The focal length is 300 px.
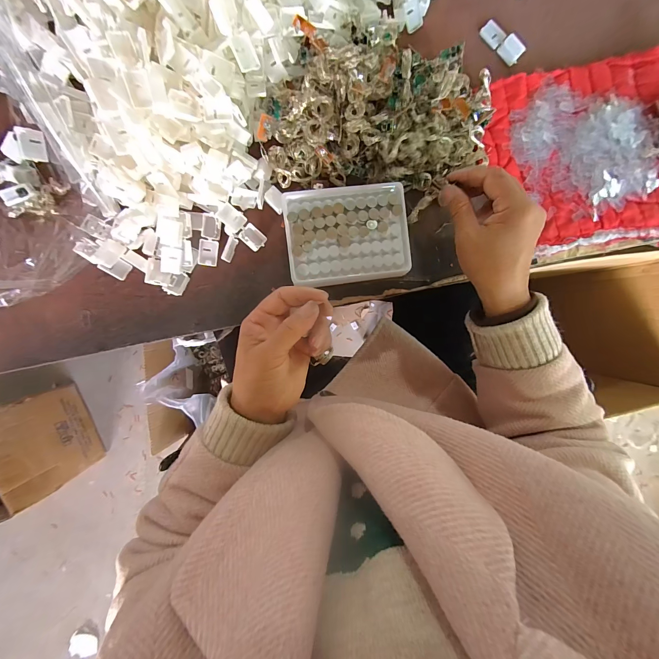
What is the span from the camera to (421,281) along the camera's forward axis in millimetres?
355

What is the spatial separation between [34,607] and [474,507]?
169.6 centimetres

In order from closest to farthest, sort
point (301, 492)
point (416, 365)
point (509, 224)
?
point (301, 492), point (509, 224), point (416, 365)

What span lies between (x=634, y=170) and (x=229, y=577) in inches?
22.98

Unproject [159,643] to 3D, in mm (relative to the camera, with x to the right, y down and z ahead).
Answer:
(-94, 175, 174)

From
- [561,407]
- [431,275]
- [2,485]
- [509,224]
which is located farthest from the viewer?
[2,485]

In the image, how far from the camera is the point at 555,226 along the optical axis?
36.0 centimetres

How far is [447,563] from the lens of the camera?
15.3 centimetres

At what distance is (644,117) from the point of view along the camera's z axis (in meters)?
0.349

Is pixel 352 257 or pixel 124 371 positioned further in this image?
pixel 124 371

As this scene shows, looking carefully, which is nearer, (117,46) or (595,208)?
(117,46)

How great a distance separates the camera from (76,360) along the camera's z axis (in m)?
1.021

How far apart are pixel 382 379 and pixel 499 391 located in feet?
0.483

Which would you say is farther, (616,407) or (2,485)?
(2,485)

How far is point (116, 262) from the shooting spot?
320mm

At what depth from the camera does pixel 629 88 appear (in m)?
0.350

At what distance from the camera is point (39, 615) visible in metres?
1.104

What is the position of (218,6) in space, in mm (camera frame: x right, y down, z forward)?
(-96, -280, 253)

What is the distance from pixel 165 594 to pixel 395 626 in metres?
0.136

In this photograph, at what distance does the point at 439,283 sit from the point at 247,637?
342 mm

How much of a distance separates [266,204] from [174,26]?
0.156 metres

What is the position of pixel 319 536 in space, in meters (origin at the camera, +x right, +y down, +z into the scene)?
(-0.006, 0.134, 0.198)

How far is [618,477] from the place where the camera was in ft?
0.851
